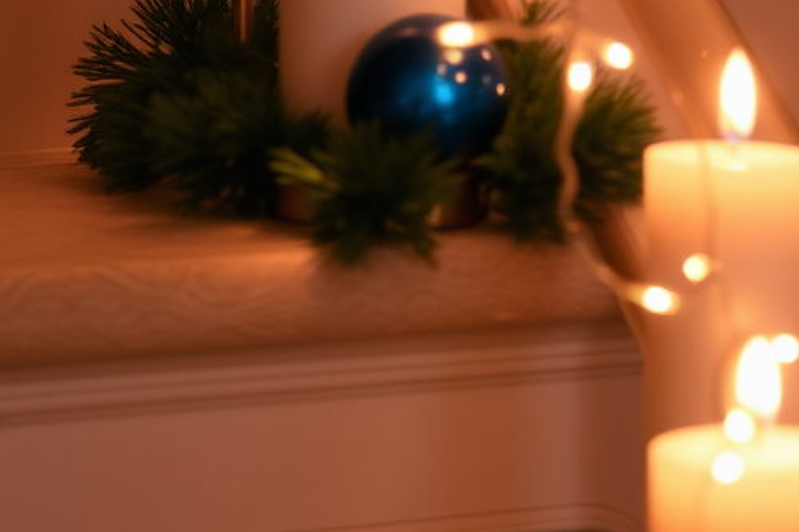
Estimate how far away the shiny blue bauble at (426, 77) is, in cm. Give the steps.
Edge pixels: (346, 86), (508, 86)
Actual size ≈ 7.1 cm
Size in the image = 508 - 346 = 162 px
Focal length ≈ 5500 px
Distance from the camera = focal length · actual size / size in the image = 5500 · 7.1 / 162 = 241.0 cm
